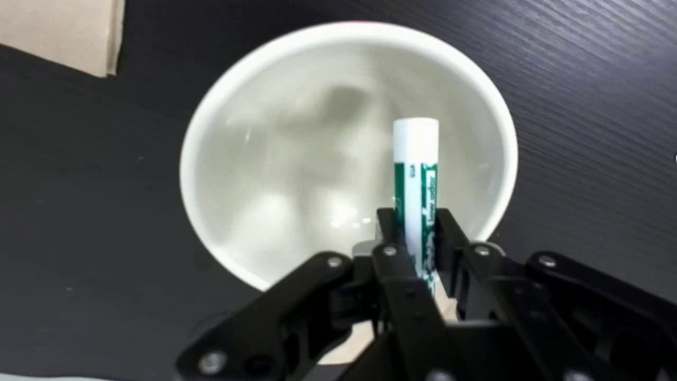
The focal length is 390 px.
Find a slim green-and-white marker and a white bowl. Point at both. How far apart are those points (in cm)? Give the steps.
Slim green-and-white marker: at (417, 130), depth ≈ 14.6 cm
White bowl: at (287, 152), depth ≈ 18.6 cm
Difference across the image ≈ 5.4 cm
Depth difference = 18.6 − 14.6 = 4.0 cm
Straight-line distance = √(difference across the image² + depth difference²) = √(5.4² + 4.0²) = 6.7 cm
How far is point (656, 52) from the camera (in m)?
0.188
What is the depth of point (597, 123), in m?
0.208
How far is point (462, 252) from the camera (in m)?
0.128
